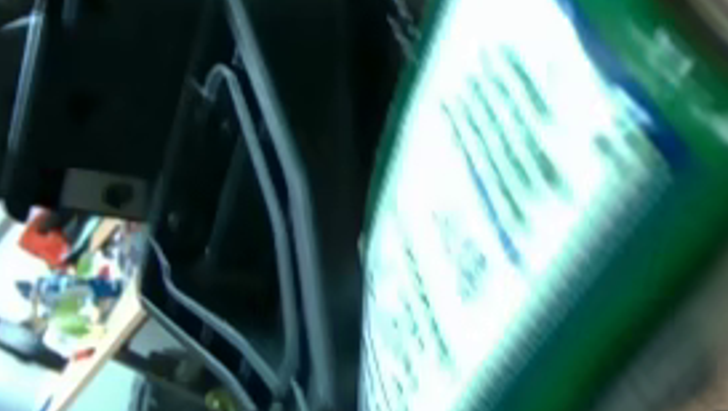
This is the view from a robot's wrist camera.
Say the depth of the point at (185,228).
roughly 15.5 centimeters
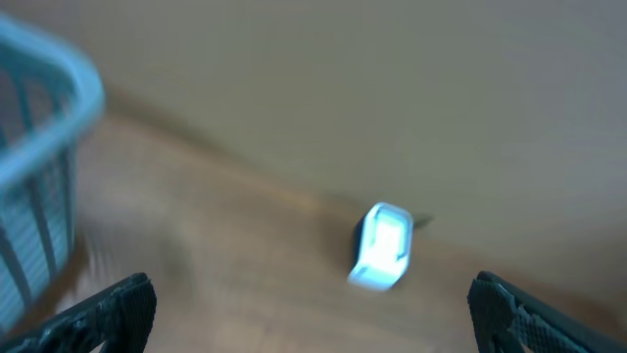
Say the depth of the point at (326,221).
roughly 64.6 centimeters
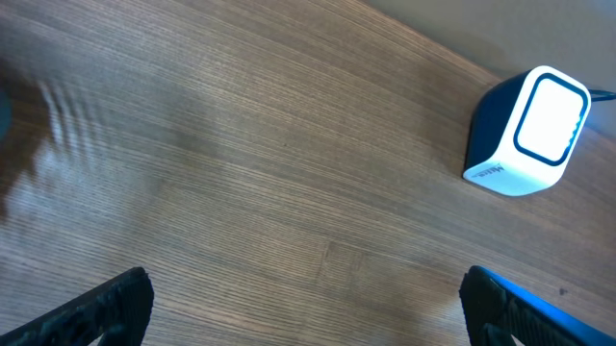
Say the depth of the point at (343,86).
roughly 34.6 centimeters
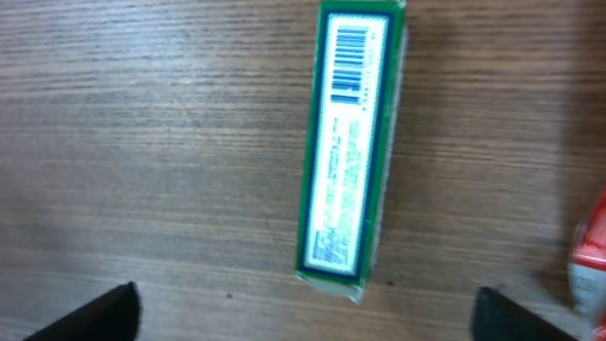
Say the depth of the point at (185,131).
roughly 17.0 centimeters
